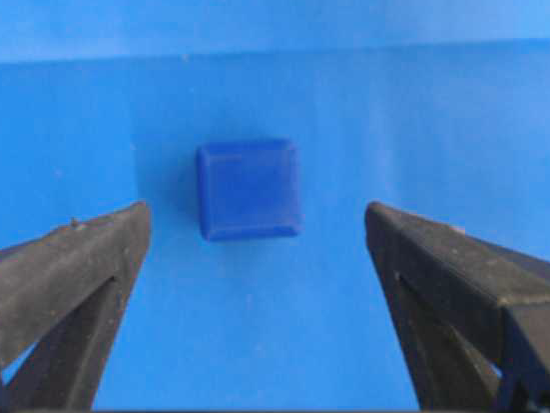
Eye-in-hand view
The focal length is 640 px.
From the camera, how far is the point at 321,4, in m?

0.286

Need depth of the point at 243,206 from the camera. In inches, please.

9.8

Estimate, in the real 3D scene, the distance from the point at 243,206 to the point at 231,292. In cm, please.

6.1

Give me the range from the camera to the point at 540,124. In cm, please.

29.9

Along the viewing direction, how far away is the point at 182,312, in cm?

29.2

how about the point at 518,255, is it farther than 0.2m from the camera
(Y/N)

N

